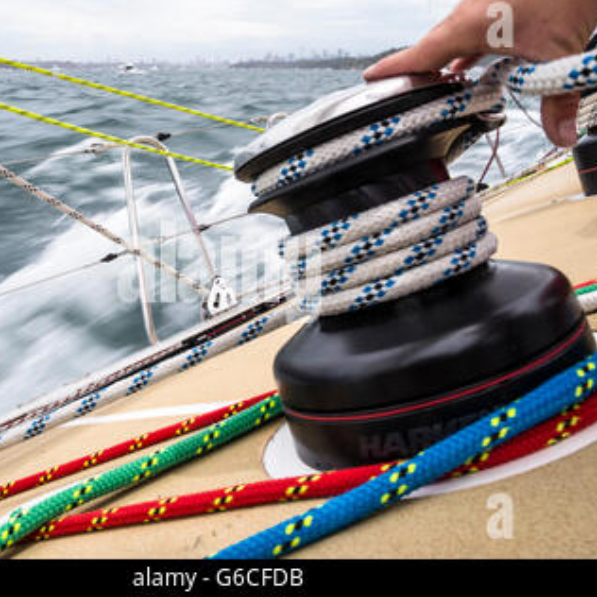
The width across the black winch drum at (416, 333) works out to 18 cm.
